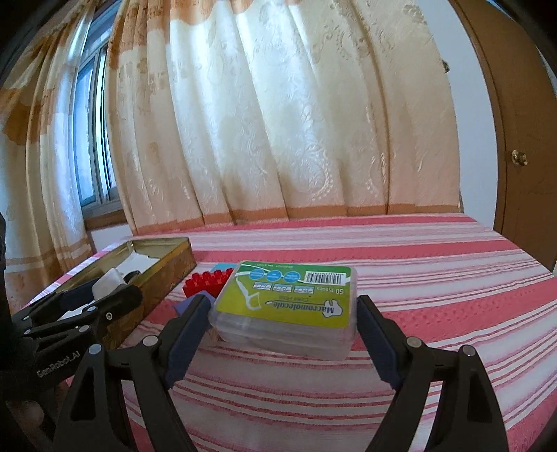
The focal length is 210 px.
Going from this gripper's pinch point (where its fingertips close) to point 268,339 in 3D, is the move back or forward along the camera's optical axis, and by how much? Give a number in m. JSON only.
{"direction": "back", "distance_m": 0.033}

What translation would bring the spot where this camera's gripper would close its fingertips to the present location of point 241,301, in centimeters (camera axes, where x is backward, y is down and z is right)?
(2.0, -0.3, -2.2)

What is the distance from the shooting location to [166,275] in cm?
28.7

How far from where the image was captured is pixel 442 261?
26.6 centimetres

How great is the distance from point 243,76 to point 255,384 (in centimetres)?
58.5

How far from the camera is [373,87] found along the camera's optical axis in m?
0.379

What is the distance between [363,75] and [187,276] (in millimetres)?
570

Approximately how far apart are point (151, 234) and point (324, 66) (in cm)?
72.7

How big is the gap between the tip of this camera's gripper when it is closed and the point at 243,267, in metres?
0.031

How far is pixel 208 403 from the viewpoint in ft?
0.410

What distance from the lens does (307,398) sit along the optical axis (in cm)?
12.6

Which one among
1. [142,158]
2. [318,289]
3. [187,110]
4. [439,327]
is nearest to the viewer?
[318,289]

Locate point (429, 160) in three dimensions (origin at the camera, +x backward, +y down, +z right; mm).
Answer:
(-423, -202, 379)

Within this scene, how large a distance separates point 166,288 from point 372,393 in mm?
295

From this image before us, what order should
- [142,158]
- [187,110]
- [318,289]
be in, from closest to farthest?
[318,289]
[187,110]
[142,158]

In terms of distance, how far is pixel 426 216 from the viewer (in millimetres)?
460

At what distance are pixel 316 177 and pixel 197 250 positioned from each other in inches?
12.85

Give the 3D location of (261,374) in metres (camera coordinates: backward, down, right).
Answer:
(-0.154, 0.113, -0.017)

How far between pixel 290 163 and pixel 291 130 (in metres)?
0.084

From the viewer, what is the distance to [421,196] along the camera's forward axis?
0.473m

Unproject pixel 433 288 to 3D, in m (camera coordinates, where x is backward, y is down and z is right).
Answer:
(-0.216, 0.062, 0.193)

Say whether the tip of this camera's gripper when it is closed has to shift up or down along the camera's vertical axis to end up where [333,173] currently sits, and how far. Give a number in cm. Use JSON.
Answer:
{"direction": "up", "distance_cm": 19.6}

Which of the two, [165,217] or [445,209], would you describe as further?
[165,217]

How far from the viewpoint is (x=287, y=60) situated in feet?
1.240

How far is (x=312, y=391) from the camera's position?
132 millimetres

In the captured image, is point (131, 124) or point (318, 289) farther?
point (131, 124)

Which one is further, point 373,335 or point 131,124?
point 131,124
